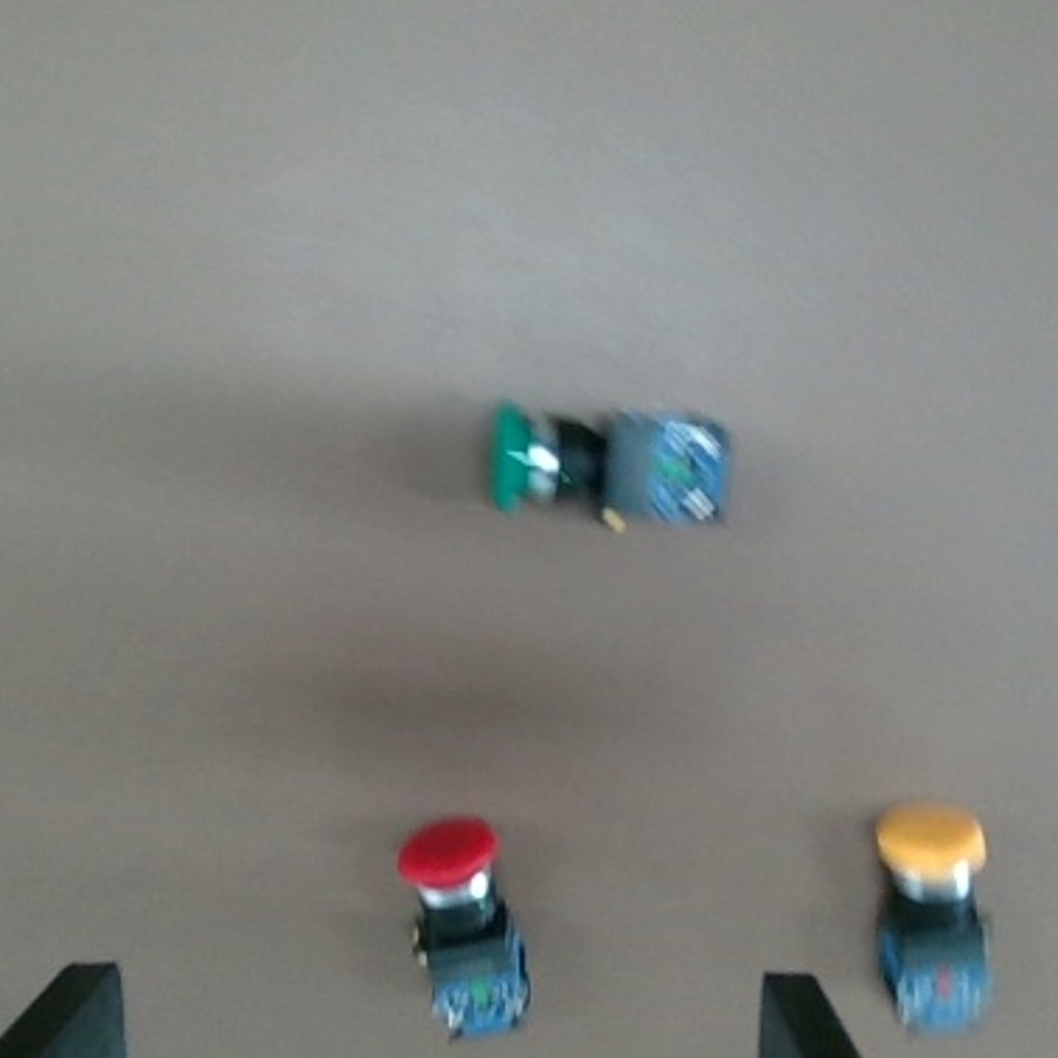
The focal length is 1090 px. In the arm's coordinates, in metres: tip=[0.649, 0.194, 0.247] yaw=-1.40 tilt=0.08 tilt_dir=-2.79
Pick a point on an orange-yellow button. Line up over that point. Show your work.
Orange-yellow button: at (933, 910)
Spot straight below the gripper: (477, 632)
Error right in the picture ≈ 0.173 m
Error up in the picture ≈ -0.108 m
Picture right, in the arm's axes = (cos(yaw), sin(yaw)) = (cos(-1.40), sin(-1.40)) = (0.170, -0.985)
Picture up, in the arm's axes = (-sin(yaw), cos(yaw)) = (0.985, 0.170)
Move = error right × picture right + error up × picture up = 0.173 × (0.170, -0.985) + (-0.108) × (0.985, 0.170) = (-0.077, -0.189) m
Goal = tip + move = (0.649, 0.194) + (-0.077, -0.189) = (0.572, 0.005) m
Length of the move = √((-0.077)² + (-0.189)²) = 0.204 m
Lined up before moving (within 0.02 m)? 0.204 ≥ 0.02, so no
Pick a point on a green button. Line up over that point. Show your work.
Green button: at (601, 461)
Spot straight below the gripper: (477, 632)
Error right in the picture ≈ 0.044 m
Error up in the picture ≈ 0.066 m
Picture right, in the arm's axes = (cos(yaw), sin(yaw)) = (cos(-1.40), sin(-1.40)) = (0.170, -0.985)
Picture up, in the arm's axes = (-sin(yaw), cos(yaw)) = (0.985, 0.170)
Move = error right × picture right + error up × picture up = 0.044 × (0.170, -0.985) + 0.066 × (0.985, 0.170) = (0.072, -0.032) m
Goal = tip + move = (0.649, 0.194) + (0.072, -0.032) = (0.721, 0.162) m
Length of the move = √(0.072² + (-0.032)²) = 0.079 m
Lined up before moving (within 0.02 m)? 0.079 ≥ 0.02, so no
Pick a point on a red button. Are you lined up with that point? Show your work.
Red button: at (461, 916)
Spot straight below the gripper: (477, 632)
Error right in the picture ≈ -0.008 m
Error up in the picture ≈ -0.103 m
Picture right, in the arm's axes = (cos(yaw), sin(yaw)) = (cos(-1.40), sin(-1.40)) = (0.170, -0.985)
Picture up, in the arm's axes = (-sin(yaw), cos(yaw)) = (0.985, 0.170)
Move = error right × picture right + error up × picture up = -0.008 × (0.170, -0.985) + (-0.103) × (0.985, 0.170) = (-0.103, -0.010) m
Goal = tip + move = (0.649, 0.194) + (-0.103, -0.010) = (0.546, 0.184) m
Length of the move = √((-0.103)² + (-0.010)²) = 0.103 m
Lined up (within 0.02 m)? 0.103 ≥ 0.02, so no
